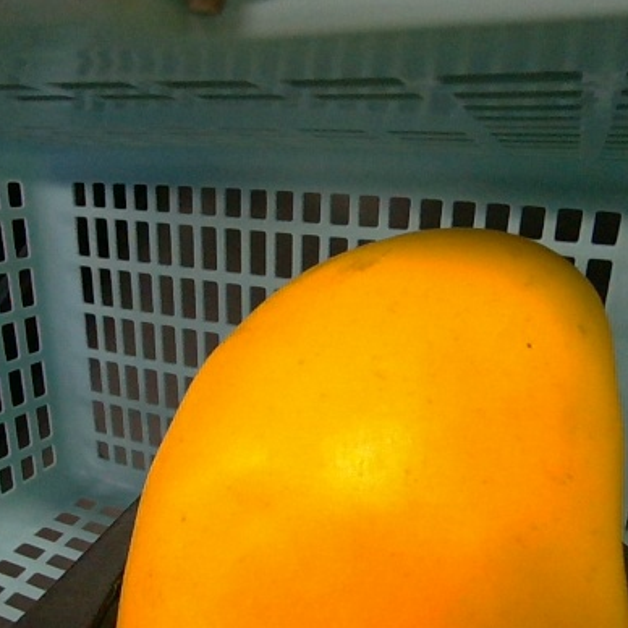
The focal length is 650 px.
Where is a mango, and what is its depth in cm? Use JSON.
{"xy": [377, 551], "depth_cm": 6.2}
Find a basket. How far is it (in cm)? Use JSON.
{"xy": [31, 195], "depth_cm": 33.3}
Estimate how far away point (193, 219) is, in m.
0.317
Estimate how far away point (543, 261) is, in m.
0.074
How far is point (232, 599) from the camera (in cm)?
6.3
